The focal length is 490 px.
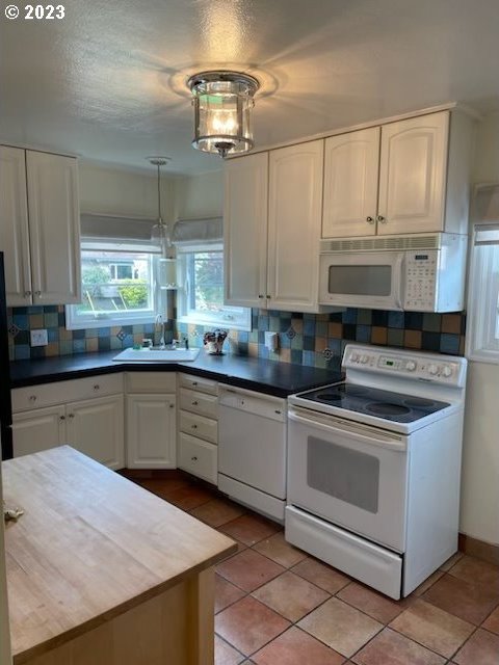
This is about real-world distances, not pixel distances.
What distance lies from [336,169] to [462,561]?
222cm

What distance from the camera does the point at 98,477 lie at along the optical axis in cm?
163

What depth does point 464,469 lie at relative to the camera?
2.66 meters

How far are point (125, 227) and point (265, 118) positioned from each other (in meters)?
1.79

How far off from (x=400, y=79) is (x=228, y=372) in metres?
1.87

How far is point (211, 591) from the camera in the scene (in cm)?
125

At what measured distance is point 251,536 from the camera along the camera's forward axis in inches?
113

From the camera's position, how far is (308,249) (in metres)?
2.91

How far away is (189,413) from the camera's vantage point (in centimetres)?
339

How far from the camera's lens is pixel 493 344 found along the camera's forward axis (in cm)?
250

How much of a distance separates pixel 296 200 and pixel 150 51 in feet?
4.53

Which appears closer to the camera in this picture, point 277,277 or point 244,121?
point 244,121

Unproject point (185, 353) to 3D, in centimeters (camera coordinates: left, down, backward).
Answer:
(49, 16, -380)

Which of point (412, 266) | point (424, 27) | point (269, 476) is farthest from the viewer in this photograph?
point (269, 476)

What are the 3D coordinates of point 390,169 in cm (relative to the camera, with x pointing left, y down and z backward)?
(-71, -82, -248)

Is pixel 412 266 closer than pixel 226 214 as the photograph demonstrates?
Yes

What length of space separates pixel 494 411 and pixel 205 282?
8.05 feet

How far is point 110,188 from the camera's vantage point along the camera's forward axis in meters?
3.87

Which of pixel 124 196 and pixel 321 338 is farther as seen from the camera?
pixel 124 196

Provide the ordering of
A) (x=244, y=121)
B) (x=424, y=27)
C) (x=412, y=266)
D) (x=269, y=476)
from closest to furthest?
(x=424, y=27)
(x=244, y=121)
(x=412, y=266)
(x=269, y=476)

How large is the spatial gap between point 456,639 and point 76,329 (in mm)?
3052

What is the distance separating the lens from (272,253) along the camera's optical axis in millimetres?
3113

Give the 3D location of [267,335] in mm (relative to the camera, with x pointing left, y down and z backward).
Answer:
(-132, 19, -3572)
